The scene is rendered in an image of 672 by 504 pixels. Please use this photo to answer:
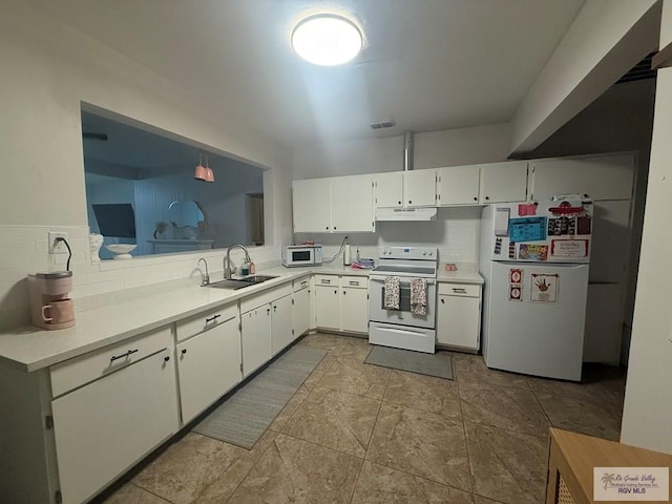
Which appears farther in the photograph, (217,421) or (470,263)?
(470,263)

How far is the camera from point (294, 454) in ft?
5.63

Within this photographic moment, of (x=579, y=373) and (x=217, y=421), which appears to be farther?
(x=579, y=373)

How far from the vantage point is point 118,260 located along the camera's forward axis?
6.41ft

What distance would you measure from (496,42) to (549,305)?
2.14 metres

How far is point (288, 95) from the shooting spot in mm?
2475

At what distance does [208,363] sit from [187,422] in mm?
370

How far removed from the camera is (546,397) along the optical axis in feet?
7.42

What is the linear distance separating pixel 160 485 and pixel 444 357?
261cm

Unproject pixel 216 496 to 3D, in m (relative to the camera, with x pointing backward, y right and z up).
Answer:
(-1.45, -0.64, -1.31)

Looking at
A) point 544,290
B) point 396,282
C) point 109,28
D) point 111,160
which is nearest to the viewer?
point 109,28

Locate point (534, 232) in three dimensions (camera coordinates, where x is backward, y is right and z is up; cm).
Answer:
(-242, 177, 17)

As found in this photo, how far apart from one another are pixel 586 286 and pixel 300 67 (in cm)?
297

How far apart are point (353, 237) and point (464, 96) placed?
212 centimetres

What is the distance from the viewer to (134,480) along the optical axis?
1542mm

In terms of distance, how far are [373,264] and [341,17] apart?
2.70 m

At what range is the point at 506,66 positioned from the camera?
2.07 metres

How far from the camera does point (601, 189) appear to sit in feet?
8.25

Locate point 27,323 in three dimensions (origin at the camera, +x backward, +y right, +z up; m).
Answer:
(-1.51, -1.72, -0.40)

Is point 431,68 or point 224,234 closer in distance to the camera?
point 431,68

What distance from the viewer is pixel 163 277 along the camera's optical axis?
2.28 metres

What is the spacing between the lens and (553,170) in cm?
266

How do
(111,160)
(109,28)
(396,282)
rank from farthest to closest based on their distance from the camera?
(111,160), (396,282), (109,28)
